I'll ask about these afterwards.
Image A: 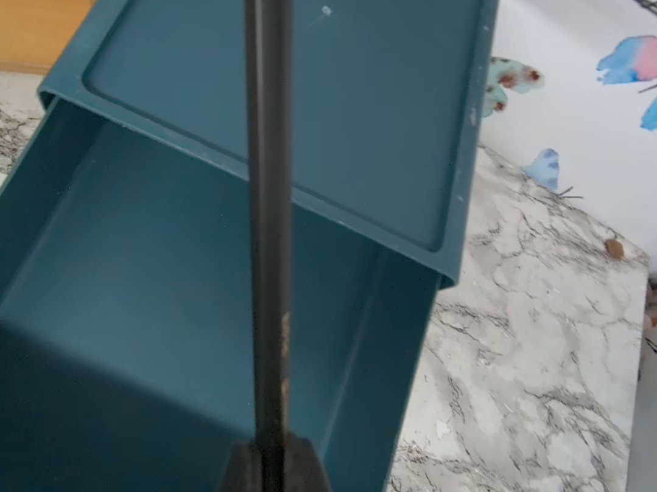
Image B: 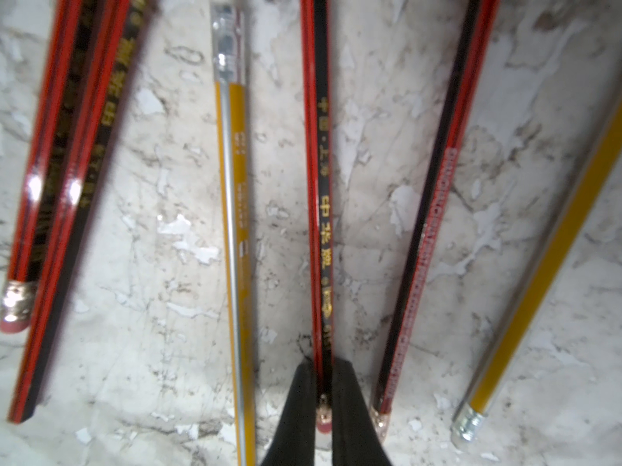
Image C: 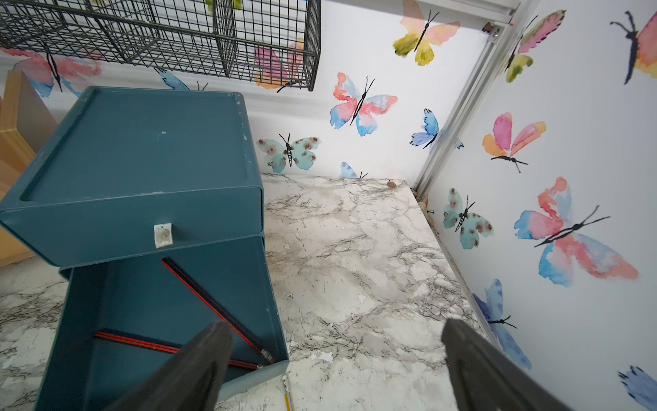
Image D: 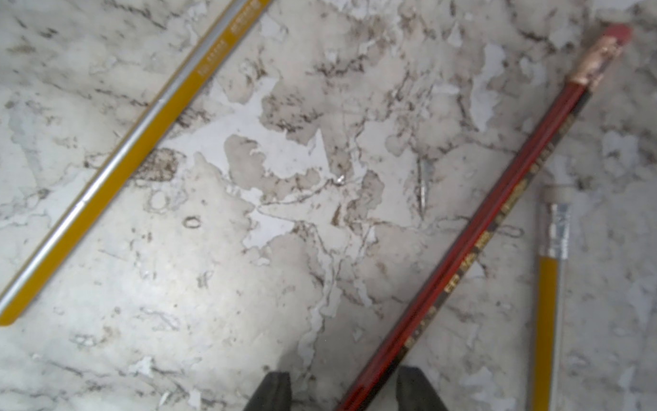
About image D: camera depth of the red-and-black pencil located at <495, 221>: 9.2 centimeters
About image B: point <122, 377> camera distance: 9.8 centimeters
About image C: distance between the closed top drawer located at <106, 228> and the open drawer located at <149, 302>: 11.3 centimeters
